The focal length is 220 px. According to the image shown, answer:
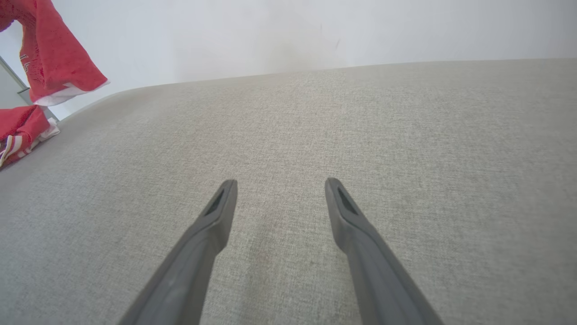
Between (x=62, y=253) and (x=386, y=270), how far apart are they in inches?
9.38

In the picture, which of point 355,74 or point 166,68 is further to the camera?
point 166,68

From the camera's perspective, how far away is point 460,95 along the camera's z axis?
208mm

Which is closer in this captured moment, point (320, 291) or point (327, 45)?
point (320, 291)

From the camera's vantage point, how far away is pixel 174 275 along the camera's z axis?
64 millimetres

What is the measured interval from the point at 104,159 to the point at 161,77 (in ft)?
1.809

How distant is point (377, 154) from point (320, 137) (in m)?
0.052

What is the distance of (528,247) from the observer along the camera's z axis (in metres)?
0.106

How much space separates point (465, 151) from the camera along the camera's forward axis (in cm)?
15.5

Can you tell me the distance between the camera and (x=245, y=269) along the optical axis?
13.0cm

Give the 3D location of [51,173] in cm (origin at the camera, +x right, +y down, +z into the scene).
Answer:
(-29.1, -0.8, 25.5)

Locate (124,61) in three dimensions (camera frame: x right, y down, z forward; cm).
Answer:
(-51.7, -37.1, 66.8)

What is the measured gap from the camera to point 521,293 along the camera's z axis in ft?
0.311

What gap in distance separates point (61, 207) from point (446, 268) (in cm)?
31.6

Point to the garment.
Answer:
[54, 59]

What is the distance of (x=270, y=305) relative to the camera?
11.5 cm

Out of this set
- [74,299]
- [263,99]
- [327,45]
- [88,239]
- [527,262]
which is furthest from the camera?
[327,45]

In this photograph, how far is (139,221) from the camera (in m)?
0.171
